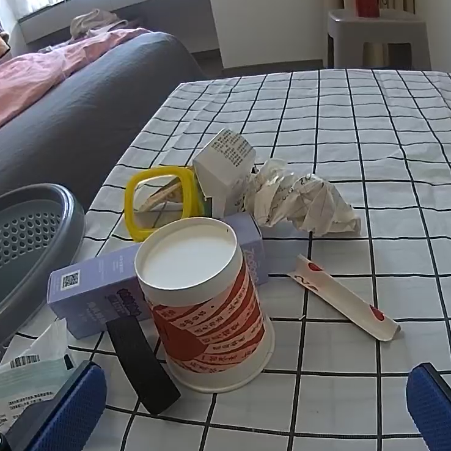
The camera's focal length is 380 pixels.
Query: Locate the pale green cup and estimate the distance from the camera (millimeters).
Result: No pale green cup in view, so I can't say.
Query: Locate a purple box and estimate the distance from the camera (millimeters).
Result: (x=98, y=285), 226 mm
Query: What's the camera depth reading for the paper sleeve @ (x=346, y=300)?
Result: Close to 234 mm.
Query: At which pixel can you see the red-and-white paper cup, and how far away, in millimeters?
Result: (x=205, y=304), 171 mm
